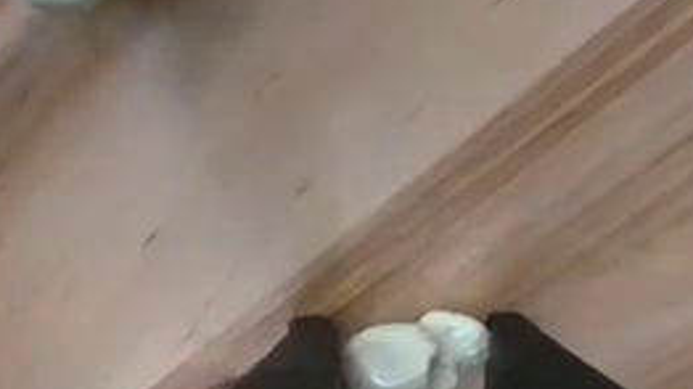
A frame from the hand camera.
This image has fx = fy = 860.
<question>The spot at pixel x=593, y=218 is how far from the camera (meters)?</question>
<answer>0.101</answer>
<question>For this image, determine the depth of the spot at pixel x=33, y=70. Use meters.</question>
<answer>0.089</answer>
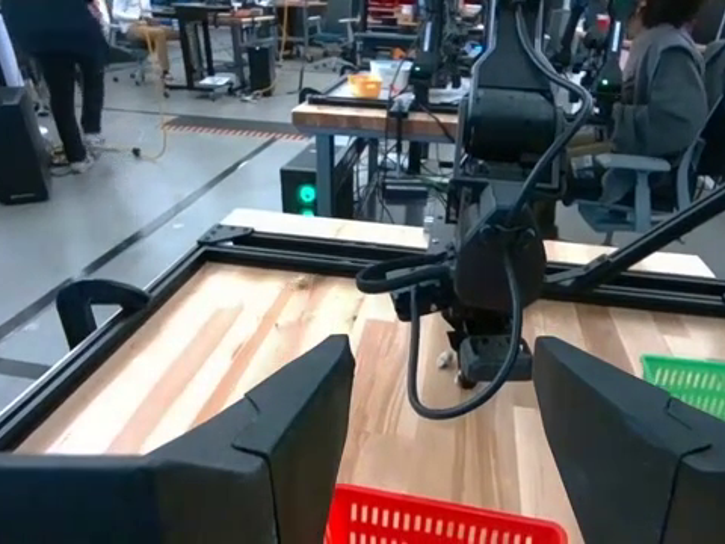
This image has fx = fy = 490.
<question>The spot at pixel x=336, y=174 is how far from the camera (meters)?</question>
<answer>1.963</answer>
<question>For this image, determine the depth of the spot at pixel x=271, y=49. Use meters.</question>
<answer>5.552</answer>
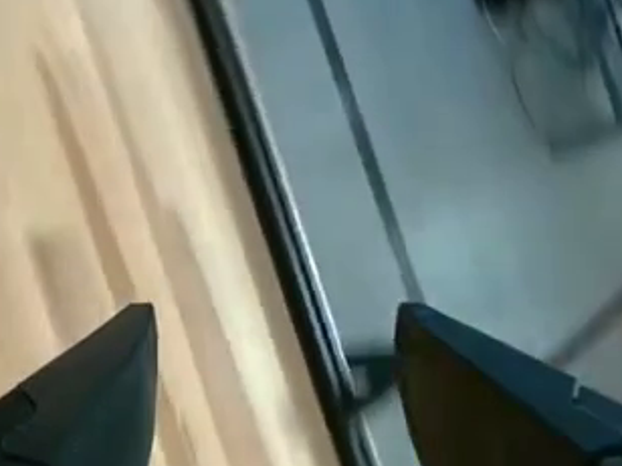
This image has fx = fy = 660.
<question>The spot at pixel x=530, y=315 is how far from the camera (meters)?</question>
<answer>2.586</answer>
<question>For this image, determine the depth of the spot at pixel x=463, y=21. Use meters.</question>
<answer>2.718</answer>
